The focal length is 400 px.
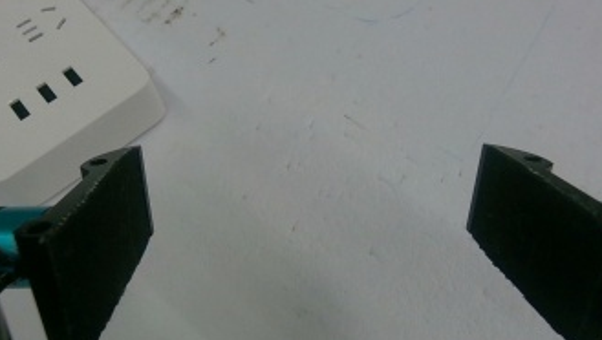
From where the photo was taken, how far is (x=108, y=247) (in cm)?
8.2

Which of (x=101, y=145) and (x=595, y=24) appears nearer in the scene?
(x=101, y=145)

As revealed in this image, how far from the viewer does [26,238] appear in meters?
0.06

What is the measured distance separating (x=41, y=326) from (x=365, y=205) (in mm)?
157

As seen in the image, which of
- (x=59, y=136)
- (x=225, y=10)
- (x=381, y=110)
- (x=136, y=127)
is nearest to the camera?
(x=59, y=136)

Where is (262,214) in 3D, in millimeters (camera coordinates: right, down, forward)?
(-19, 22, 192)

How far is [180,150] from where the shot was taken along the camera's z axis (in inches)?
8.04

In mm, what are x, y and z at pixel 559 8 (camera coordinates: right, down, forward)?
(162, -102, 264)

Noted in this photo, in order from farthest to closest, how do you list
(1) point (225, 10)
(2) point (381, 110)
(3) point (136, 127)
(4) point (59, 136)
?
(1) point (225, 10)
(2) point (381, 110)
(3) point (136, 127)
(4) point (59, 136)

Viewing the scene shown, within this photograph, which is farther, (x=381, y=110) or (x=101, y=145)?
(x=381, y=110)

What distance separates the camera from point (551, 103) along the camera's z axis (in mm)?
230

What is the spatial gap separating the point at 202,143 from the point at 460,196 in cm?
13.3

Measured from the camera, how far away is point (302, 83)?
227 mm

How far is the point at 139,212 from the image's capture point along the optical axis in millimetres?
98

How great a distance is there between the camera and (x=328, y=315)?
17.3 centimetres

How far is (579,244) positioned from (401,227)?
4.68 inches

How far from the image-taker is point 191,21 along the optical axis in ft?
0.80

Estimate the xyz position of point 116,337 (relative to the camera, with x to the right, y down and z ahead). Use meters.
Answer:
(-0.080, 0.072, 0.163)

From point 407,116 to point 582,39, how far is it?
127mm

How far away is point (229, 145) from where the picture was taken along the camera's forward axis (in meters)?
0.21

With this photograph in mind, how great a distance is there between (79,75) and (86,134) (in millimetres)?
31

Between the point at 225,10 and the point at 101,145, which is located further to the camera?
the point at 225,10
